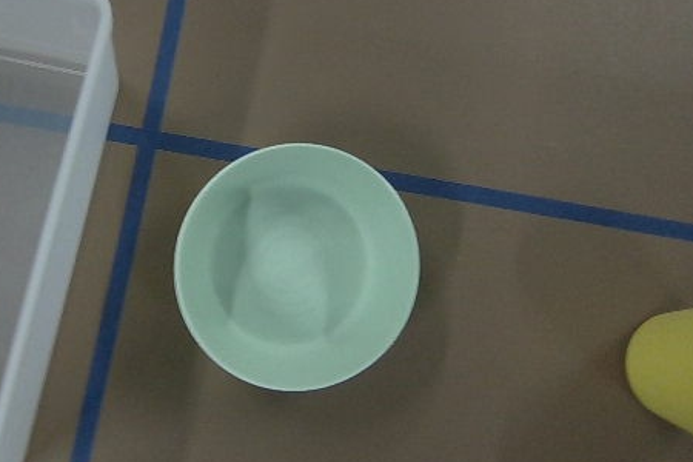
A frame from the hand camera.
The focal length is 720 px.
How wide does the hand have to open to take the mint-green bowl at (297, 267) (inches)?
about 4.7 in
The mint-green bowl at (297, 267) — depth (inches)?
about 15.3 in
